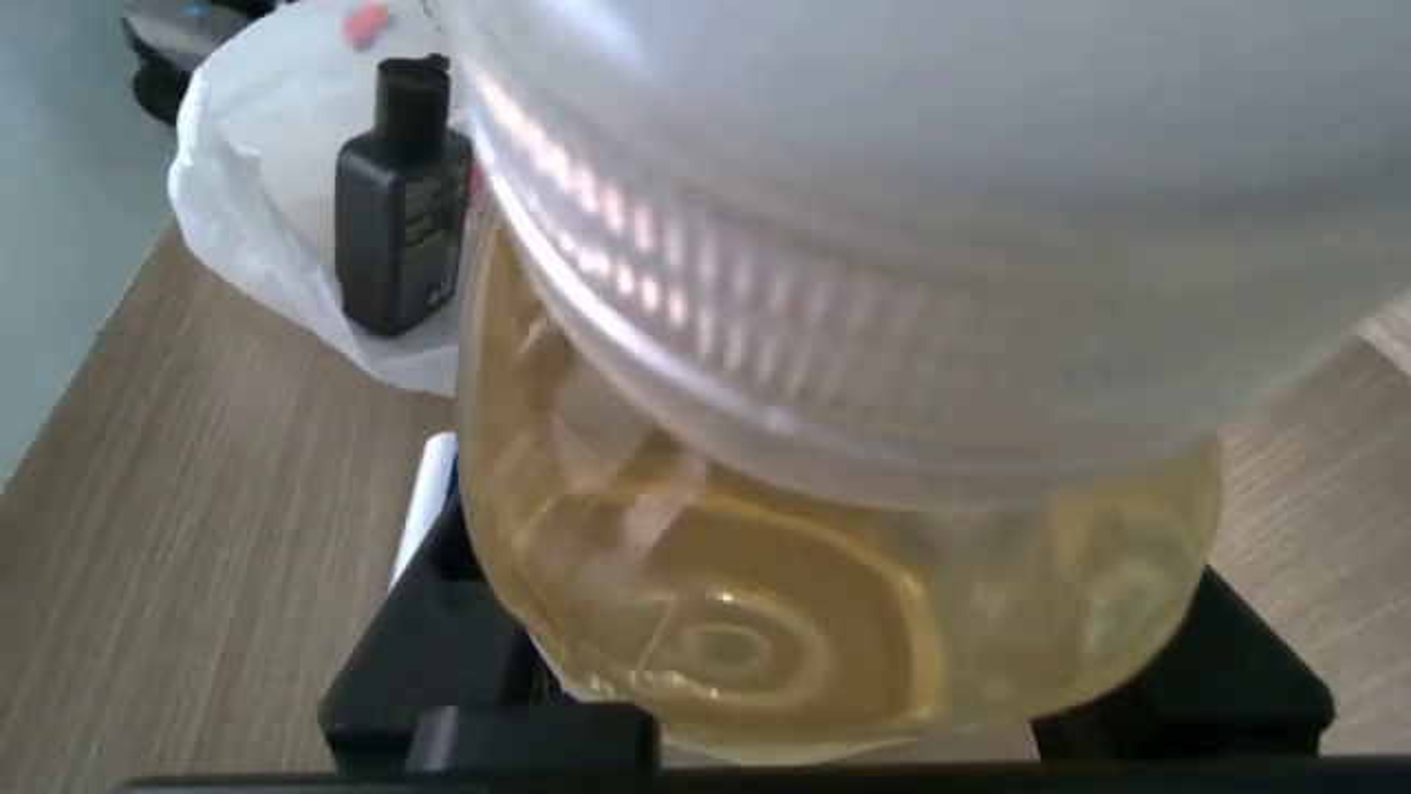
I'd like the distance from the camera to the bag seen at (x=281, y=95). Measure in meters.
Around 0.369 meters.
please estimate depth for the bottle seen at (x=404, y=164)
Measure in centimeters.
Around 33.2 centimeters.
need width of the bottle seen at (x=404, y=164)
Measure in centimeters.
Around 6.0 centimeters.
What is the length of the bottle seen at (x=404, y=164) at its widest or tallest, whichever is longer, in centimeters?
Around 13.2 centimeters.
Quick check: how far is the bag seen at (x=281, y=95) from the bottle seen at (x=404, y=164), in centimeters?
Around 10.1 centimeters.
